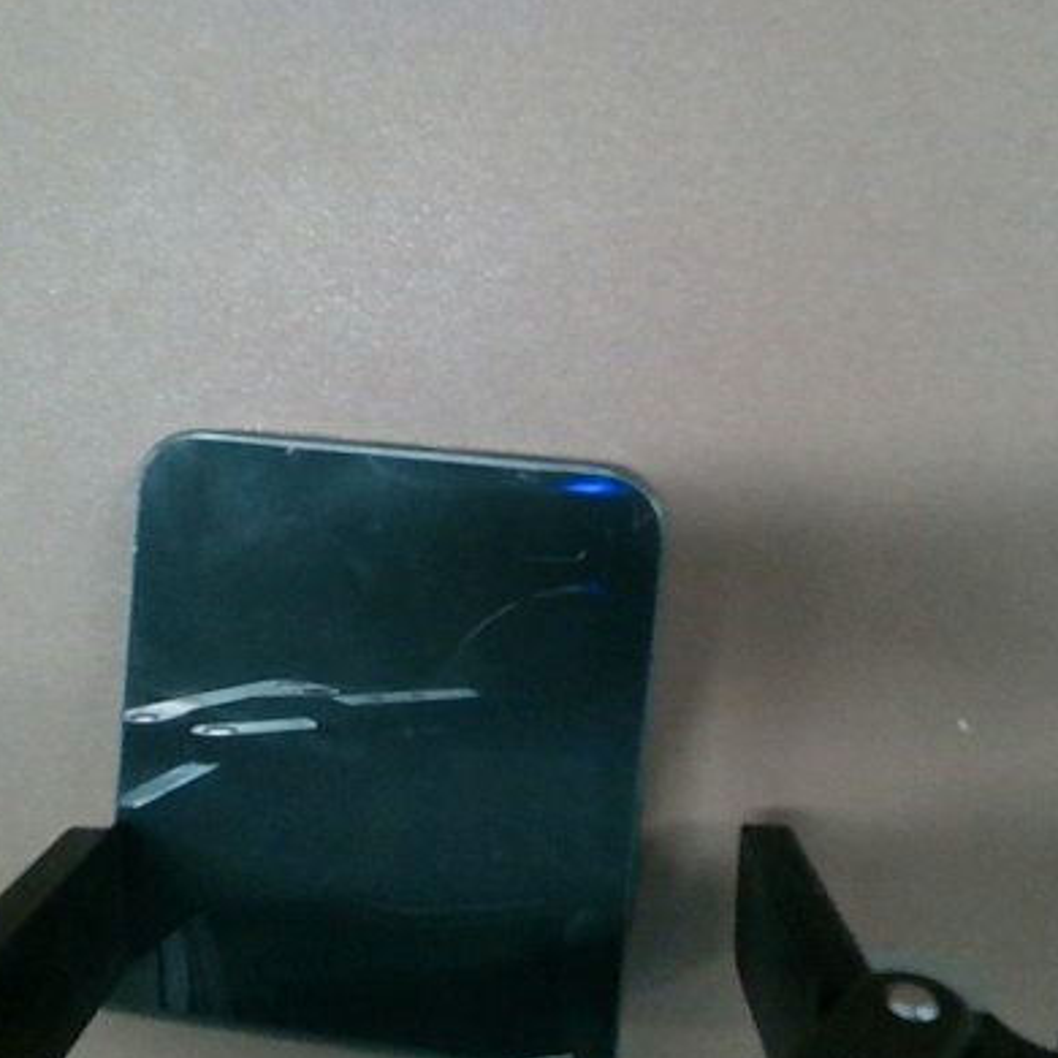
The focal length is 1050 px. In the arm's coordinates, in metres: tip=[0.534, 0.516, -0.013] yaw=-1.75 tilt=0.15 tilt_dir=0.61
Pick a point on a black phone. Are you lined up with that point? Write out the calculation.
Black phone: pixel (397, 712)
Where the gripper would land: (439, 850)
Offset right in the image: about -0.003 m
Offset up in the image: about 0.027 m
Image right, in the arm's axes = (cos(yaw), sin(yaw)) = (cos(-1.75), sin(-1.75)) = (-0.178, -0.984)
Image up, in the arm's axes = (-sin(yaw), cos(yaw)) = (0.984, -0.178)
Move = offset right * image right + offset up * image up = -0.003 * (-0.178, -0.984) + 0.027 * (0.984, -0.178) = (0.027, -0.002) m
Target = tip + move = (0.534, 0.516) + (0.027, -0.002) = (0.561, 0.514) m
Distance to move = sqrt(0.027^2 + (-0.002)^2) = 0.027 m
Lined up (within 0.02 m)? 0.027 >= 0.02, so no
